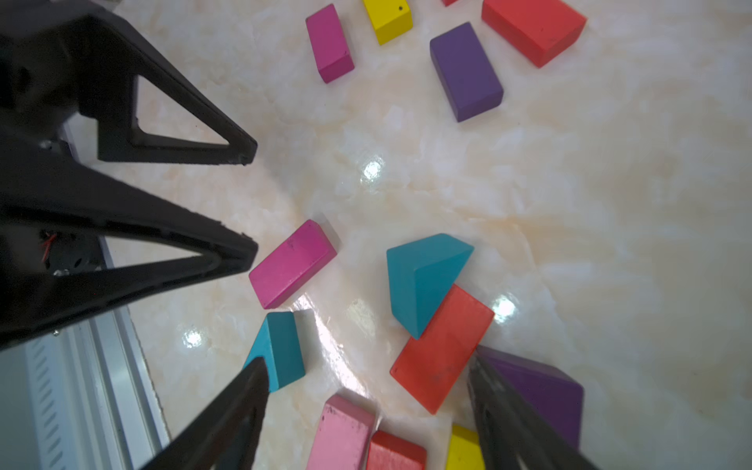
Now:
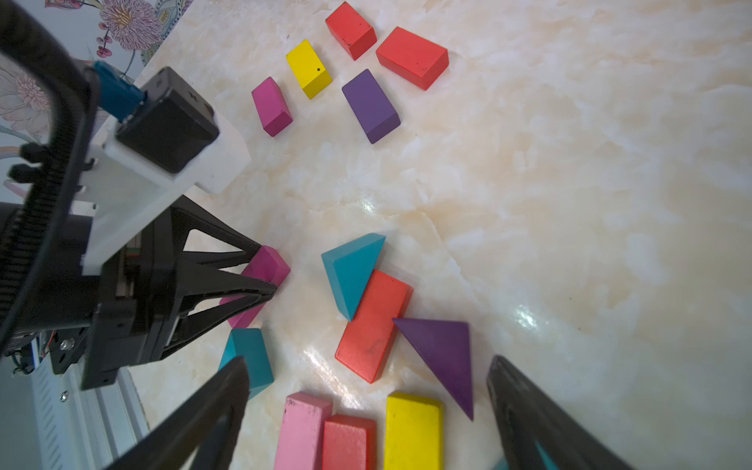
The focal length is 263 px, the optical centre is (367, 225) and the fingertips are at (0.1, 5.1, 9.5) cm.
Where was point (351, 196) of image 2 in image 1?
[423, 181]
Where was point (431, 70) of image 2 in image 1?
[559, 43]
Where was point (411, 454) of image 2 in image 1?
out of view
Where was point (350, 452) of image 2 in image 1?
out of view
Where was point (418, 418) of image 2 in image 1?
out of view
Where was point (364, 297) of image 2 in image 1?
[437, 313]
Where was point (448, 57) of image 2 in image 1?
[581, 31]
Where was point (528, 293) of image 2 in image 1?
[639, 353]
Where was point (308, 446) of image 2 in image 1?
[348, 463]
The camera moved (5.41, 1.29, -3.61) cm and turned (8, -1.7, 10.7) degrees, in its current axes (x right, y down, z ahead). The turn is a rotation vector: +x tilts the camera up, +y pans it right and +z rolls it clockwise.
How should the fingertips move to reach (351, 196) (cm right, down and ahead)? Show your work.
In image 1: (423, 181)
Lens distortion: small
With the camera's turn undone = (423, 181) rotated by (-8, 1.7, -10.7) degrees = (425, 208)
Shift in x = 425 - 351 = 74 px
Pixels from centre = 425 - 367 = 58 px
Depth = (focal length * move right - pixels from centre * move ahead) / shift = (263 * 5.41 - 58 * (-3.61)) / 74 = (1422.83 - (-209.38)) / 74 = 1632.21 / 74 = 22.1 cm
Right of the camera = (x - centre x) * depth / focal length = (351 - 367) * 22.1 / 263 = -1.3 cm
Down from the camera = (y - centre y) * depth / focal length = (196 - 225) * 22.1 / 263 = -2.4 cm
From the fingertips = (right, down, depth) - fingertips = (-1.3, -2.4, 22.1) - (0.1, 5.1, 9.5) = (-1.4, -7.5, 12.6) cm
Would the fingertips close on that exact spot? no
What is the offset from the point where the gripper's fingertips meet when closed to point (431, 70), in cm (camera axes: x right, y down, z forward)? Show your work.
In image 1: (559, 43)
Lens distortion: small
With the camera's turn undone = (559, 43) rotated by (-8, 1.7, -10.7) degrees = (522, 60)
Shift in x = 522 - 431 = 91 px
Pixels from centre = 522 - 367 = 155 px
Depth = (focal length * move right - pixels from centre * move ahead) / shift = (263 * 5.41 - 155 * (-3.61)) / 91 = (1422.83 - (-559.55)) / 91 = 1982.38 / 91 = 21.8 cm
Right of the camera ~ 5.3 cm
Down from the camera ~ -12.0 cm
From the fingertips = (right, down, depth) - fingertips = (5.3, -12.0, 21.8) - (0.1, 5.1, 9.5) = (5.2, -17.1, 12.3) cm
Would the fingertips close on that exact spot? no
